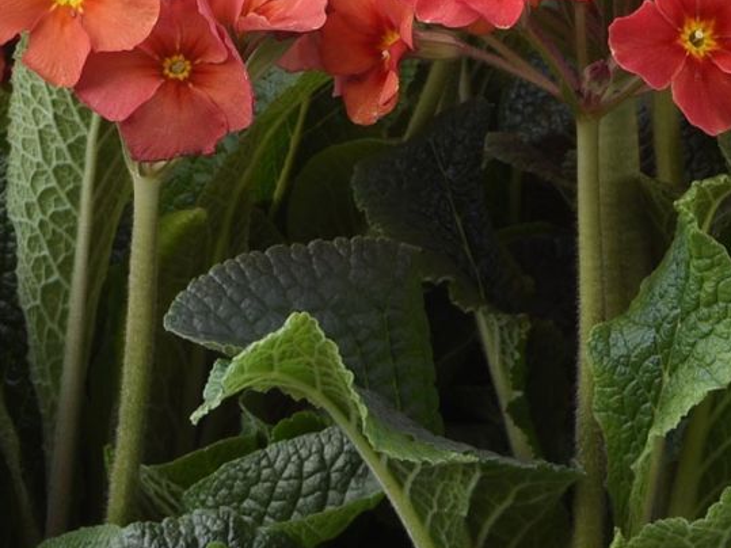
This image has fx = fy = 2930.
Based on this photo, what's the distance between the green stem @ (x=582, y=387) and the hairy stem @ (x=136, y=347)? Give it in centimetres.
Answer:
9.5
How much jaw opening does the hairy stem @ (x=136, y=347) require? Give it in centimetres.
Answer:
0.6
